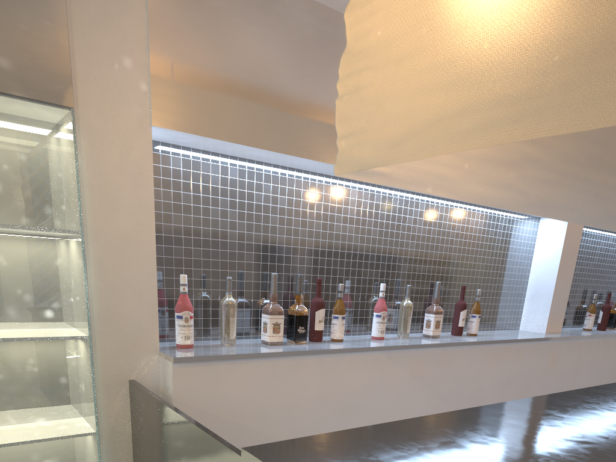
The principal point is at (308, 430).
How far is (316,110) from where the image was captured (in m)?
1.24

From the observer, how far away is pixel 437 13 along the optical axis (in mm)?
498

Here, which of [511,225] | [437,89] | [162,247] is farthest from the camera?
[511,225]

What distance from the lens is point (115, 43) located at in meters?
0.96

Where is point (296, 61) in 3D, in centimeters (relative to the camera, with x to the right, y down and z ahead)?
(-3, -88, 117)

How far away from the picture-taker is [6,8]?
85 cm

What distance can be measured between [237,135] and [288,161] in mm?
196

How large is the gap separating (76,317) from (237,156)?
611 mm

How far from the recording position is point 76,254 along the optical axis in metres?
1.02

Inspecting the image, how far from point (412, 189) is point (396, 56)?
21 cm

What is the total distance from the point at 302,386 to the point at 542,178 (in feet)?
2.37

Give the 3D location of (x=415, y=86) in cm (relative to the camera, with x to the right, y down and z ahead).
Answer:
(12, -37, 53)

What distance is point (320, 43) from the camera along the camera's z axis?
1.20 metres

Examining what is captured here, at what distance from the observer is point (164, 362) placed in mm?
1167

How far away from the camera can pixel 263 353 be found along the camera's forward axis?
125cm

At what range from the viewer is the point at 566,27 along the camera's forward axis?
16.1 inches

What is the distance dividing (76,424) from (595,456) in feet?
3.39

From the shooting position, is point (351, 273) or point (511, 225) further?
point (511, 225)

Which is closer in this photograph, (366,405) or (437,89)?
(437,89)

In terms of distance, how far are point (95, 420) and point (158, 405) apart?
0.22m

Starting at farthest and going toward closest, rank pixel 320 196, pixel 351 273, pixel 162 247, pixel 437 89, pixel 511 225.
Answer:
pixel 511 225
pixel 351 273
pixel 320 196
pixel 162 247
pixel 437 89

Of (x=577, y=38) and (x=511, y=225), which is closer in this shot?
(x=577, y=38)

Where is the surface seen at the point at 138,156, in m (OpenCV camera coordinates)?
(-0.36, -0.58, 1.04)
